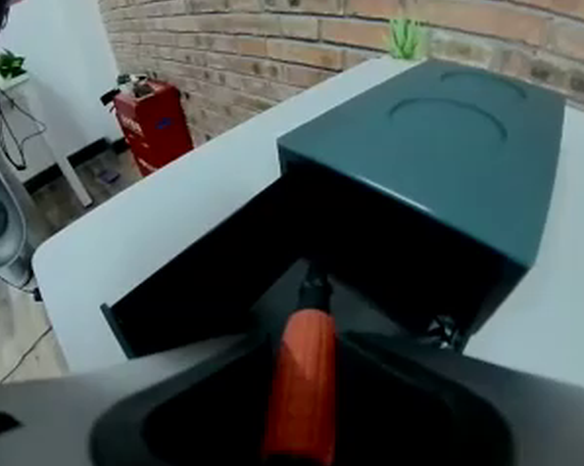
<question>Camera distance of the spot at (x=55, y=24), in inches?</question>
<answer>43.9 in</answer>
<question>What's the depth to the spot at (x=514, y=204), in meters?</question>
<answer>0.116 m</answer>
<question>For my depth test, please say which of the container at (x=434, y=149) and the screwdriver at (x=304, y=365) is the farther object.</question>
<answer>the container</answer>
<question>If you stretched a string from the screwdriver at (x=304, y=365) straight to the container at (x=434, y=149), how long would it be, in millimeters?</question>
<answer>127 mm</answer>
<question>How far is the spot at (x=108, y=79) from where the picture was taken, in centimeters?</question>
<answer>149.2 cm</answer>
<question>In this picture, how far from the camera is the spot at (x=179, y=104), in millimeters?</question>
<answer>1126 mm</answer>
